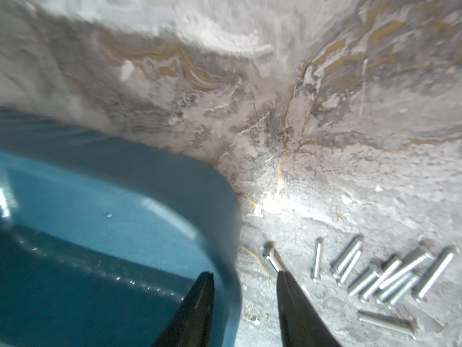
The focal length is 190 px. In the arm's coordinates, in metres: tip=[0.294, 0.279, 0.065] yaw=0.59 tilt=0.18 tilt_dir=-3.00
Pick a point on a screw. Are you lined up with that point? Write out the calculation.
Screw: pixel (445, 257)
Spot straight below the gripper: (260, 217)
Offset right in the picture ≈ 0.125 m
Offset up in the picture ≈ -0.015 m
Picture right, in the arm's axes = (cos(yaw), sin(yaw)) = (cos(0.59), sin(0.59)) = (0.831, 0.556)
Picture up, in the arm's axes = (-sin(yaw), cos(yaw)) = (-0.556, 0.831)
Move = offset right × picture right + offset up × picture up = 0.125 × (0.831, 0.556) + (-0.015) × (-0.556, 0.831) = (0.112, 0.057) m
Goal = tip + move = (0.294, 0.279) + (0.112, 0.057) = (0.406, 0.336) m
Distance to move = √(0.112² + 0.057²) = 0.126 m
Lined up (within 0.02 m)? 0.126 ≥ 0.02, so no
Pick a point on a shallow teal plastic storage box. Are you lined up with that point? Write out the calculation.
Shallow teal plastic storage box: pixel (82, 246)
Spot straight below the gripper: (260, 217)
Offset right in the picture ≈ -0.169 m
Offset up in the picture ≈ -0.049 m
Picture right, in the arm's axes = (cos(yaw), sin(yaw)) = (cos(0.59), sin(0.59)) = (0.831, 0.556)
Picture up, in the arm's axes = (-sin(yaw), cos(yaw)) = (-0.556, 0.831)
Move = offset right × picture right + offset up × picture up = -0.169 × (0.831, 0.556) + (-0.049) × (-0.556, 0.831) = (-0.113, -0.135) m
Goal = tip + move = (0.294, 0.279) + (-0.113, -0.135) = (0.181, 0.144) m
Distance to move = √((-0.113)² + (-0.135)²) = 0.176 m
Lined up (within 0.02 m)? 0.176 ≥ 0.02, so no
